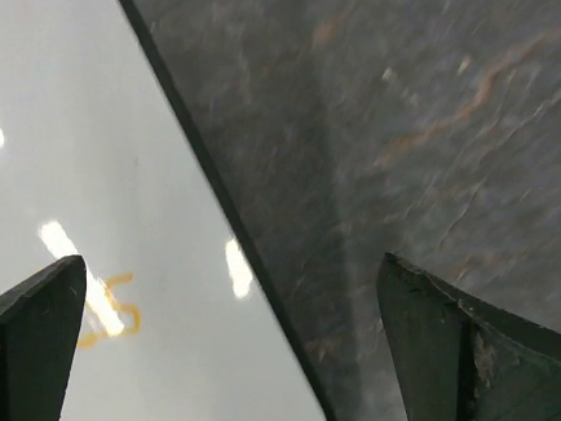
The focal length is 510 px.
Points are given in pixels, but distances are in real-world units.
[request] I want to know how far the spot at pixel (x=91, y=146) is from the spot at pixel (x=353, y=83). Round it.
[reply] about 19 centimeters
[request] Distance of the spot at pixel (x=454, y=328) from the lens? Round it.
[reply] about 10 centimeters
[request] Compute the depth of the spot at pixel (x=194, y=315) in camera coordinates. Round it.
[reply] about 25 centimeters
